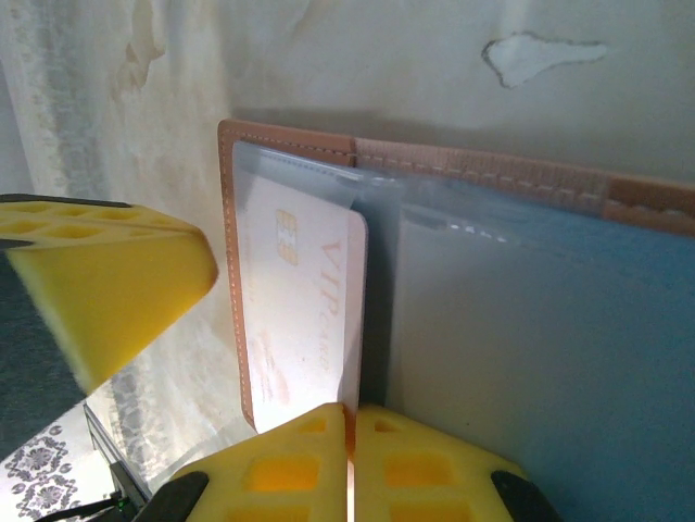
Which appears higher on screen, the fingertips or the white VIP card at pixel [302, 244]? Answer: The white VIP card at pixel [302, 244].
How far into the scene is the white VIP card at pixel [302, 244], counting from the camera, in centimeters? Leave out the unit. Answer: 9.5
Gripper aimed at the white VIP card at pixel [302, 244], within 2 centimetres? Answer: No.
